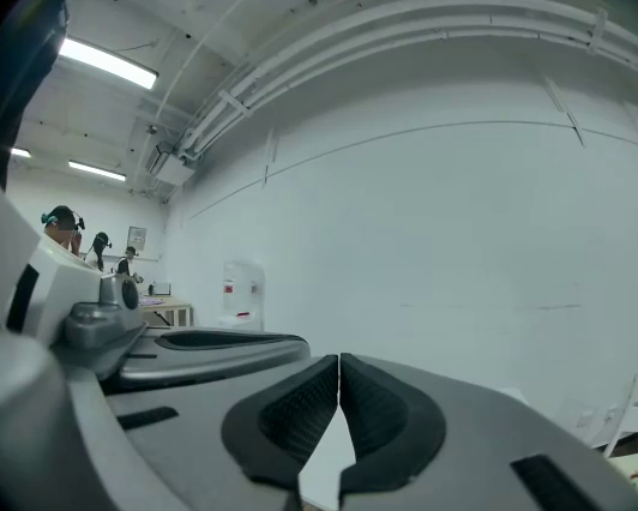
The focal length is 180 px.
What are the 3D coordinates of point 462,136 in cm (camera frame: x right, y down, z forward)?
(83.6, -73.8, 78.8)

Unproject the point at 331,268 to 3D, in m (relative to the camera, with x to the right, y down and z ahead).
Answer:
(0.081, 0.082, 1.178)

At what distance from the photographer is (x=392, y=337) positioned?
2.928 ft

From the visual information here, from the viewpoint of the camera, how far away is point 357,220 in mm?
1114

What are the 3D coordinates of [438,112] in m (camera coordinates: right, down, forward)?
(0.763, -0.975, 0.882)

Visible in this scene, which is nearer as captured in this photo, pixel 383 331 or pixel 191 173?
pixel 383 331

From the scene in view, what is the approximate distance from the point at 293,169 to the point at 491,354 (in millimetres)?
1890

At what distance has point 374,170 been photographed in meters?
1.09

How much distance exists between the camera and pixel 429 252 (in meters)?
0.85

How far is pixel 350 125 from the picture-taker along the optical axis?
1.26 m

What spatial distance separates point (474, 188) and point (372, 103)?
1.05m

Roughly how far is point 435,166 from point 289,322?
1441 millimetres

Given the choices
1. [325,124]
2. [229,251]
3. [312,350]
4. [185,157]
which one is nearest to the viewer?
[312,350]

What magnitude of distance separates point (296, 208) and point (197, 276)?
202.9 cm

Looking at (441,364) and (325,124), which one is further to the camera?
(325,124)

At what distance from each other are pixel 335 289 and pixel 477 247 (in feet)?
2.80

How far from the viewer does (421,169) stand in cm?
91.9

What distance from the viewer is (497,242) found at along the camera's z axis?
0.66 meters

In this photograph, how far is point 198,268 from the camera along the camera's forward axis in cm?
244.4

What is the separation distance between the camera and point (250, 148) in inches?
81.63

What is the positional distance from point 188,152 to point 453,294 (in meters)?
3.37

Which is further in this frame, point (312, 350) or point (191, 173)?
point (191, 173)

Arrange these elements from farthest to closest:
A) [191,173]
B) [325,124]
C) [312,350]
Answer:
[191,173]
[325,124]
[312,350]
